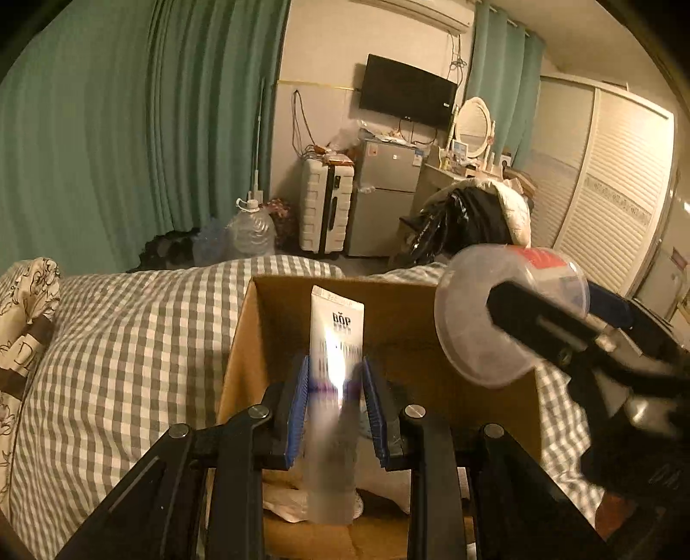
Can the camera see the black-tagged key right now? No.
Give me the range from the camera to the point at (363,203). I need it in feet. About 5.2 feet.
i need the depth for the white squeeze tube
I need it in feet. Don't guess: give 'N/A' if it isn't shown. About 0.4 feet.
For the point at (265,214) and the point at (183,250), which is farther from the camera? The point at (183,250).
